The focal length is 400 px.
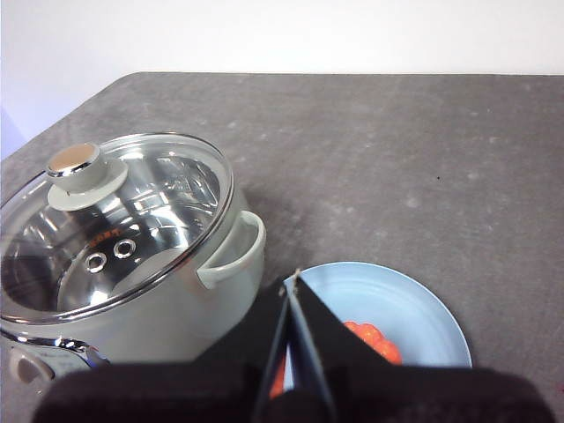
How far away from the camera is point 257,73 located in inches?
33.78

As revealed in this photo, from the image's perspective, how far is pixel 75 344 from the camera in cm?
29.2

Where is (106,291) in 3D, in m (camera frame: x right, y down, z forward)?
(-0.193, 0.086, 0.422)

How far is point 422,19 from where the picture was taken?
26.09 inches

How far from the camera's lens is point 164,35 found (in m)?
0.90

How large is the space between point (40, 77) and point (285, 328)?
53.11 inches

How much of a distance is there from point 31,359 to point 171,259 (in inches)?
7.34

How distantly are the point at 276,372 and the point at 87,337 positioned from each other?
0.25 metres

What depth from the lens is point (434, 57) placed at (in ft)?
2.28

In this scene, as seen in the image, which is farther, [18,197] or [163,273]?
[18,197]

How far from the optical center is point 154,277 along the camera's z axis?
291mm

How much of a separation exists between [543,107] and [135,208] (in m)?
0.57

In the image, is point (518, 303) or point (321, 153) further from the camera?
point (321, 153)

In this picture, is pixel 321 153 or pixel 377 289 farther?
pixel 321 153

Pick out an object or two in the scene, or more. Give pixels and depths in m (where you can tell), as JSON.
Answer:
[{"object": "lid", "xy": [115, 216], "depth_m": 0.450}, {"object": "grey counter", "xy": [397, 150], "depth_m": 0.567}, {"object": "blue plate", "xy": [423, 318], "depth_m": 0.365}, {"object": "steamer", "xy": [189, 304], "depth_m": 0.318}, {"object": "pumpkin", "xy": [374, 342]}]

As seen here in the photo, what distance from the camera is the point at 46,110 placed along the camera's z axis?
1.27 m

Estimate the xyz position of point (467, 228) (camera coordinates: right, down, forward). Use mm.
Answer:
(197, 20, 441)

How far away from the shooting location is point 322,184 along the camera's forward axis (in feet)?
1.79
